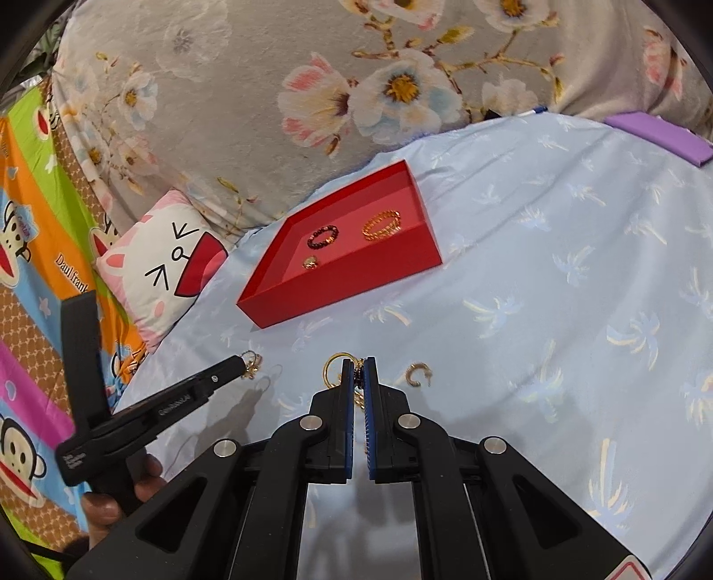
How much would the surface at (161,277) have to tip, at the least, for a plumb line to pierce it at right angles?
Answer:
68°.
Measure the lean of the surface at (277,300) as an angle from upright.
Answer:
1°.
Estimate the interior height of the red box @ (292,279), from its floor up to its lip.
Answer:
4.6 centimeters.
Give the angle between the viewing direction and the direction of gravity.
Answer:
58°.
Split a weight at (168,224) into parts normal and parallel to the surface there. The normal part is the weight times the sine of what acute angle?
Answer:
37°.
